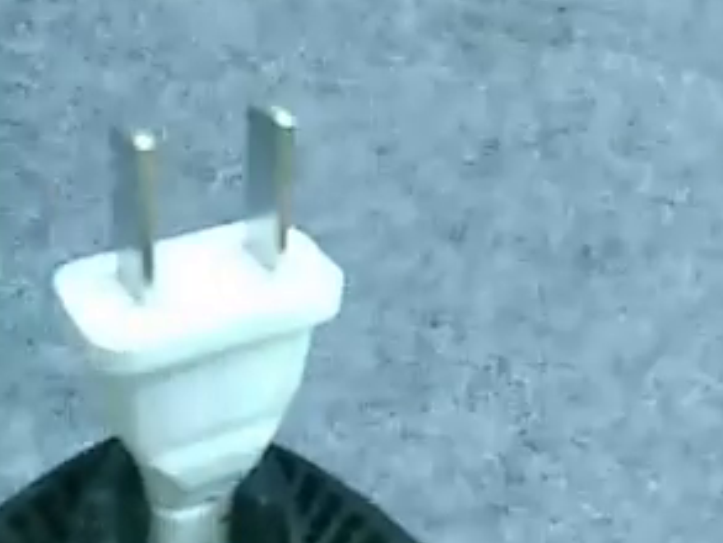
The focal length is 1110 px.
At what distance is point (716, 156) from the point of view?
236 millimetres

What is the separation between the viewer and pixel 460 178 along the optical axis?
22.3 cm

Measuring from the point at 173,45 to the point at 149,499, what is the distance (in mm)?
113

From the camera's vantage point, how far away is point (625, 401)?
23.2cm

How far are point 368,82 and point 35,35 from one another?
64 millimetres

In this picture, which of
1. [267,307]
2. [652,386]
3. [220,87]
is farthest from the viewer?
[652,386]

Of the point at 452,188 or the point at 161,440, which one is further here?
the point at 452,188

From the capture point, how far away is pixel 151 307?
4.01 inches

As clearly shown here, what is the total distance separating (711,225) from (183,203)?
0.11 meters

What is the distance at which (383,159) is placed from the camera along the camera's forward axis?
219 mm

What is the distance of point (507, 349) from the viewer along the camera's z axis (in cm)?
22.6

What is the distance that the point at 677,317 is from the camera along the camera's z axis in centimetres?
23.4

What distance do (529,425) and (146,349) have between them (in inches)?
5.50

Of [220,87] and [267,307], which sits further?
[220,87]

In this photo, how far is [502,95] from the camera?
22.5 cm

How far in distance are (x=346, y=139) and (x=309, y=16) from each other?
0.98 inches

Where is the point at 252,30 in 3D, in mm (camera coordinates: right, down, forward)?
(-21, -46, 213)

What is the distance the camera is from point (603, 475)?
23.1cm

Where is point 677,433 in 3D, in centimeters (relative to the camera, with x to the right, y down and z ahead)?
(6.4, 3.3, 23.5)

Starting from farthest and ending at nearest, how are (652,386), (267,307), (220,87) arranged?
1. (652,386)
2. (220,87)
3. (267,307)

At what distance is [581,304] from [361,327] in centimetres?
4.6

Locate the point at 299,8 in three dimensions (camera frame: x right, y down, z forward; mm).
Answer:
(-12, -51, 215)
